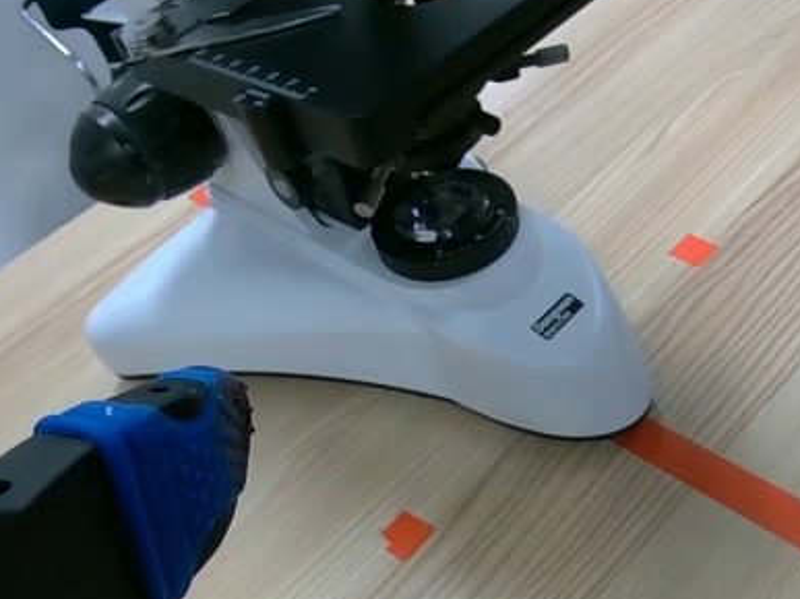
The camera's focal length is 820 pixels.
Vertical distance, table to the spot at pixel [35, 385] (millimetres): 0
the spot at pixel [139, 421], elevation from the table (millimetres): 233
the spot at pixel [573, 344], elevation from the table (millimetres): 54
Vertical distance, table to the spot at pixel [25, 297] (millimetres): 0
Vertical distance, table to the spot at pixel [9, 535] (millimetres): 241
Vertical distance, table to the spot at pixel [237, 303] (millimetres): 54
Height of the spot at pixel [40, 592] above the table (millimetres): 234
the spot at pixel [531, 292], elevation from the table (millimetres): 62
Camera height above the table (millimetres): 297
